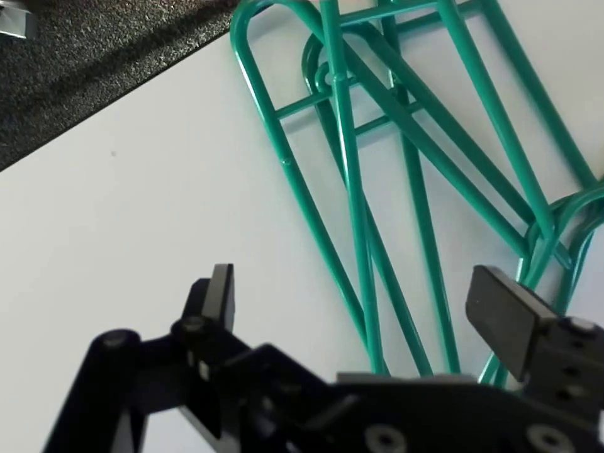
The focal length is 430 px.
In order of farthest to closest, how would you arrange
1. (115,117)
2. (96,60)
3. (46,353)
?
1. (96,60)
2. (46,353)
3. (115,117)

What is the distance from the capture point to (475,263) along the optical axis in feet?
1.034

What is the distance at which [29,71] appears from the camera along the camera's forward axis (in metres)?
0.866

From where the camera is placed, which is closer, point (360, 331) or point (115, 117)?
point (115, 117)

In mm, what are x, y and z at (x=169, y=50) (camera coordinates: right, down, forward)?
(-283, -375, 896)

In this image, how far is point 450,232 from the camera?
303mm

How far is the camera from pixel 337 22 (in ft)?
0.722

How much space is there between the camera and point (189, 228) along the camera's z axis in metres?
0.271

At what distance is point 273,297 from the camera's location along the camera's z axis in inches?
11.78

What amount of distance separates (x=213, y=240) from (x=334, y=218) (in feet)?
0.261

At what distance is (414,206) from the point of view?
28.7 centimetres

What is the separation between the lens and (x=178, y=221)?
0.268 meters

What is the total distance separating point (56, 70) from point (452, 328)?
927mm

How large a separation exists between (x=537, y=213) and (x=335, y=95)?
0.463 feet

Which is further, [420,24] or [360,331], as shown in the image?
[360,331]

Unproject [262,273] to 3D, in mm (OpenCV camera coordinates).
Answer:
(-27, 32, 291)

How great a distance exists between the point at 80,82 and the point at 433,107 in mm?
878

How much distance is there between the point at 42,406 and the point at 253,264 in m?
0.198

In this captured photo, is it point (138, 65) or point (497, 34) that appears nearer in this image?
point (497, 34)

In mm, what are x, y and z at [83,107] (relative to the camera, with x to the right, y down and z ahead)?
(-481, -261, 909)

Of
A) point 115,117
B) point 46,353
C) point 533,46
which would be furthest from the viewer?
point 46,353

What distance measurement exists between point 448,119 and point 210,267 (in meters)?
0.172

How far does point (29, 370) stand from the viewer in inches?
11.60
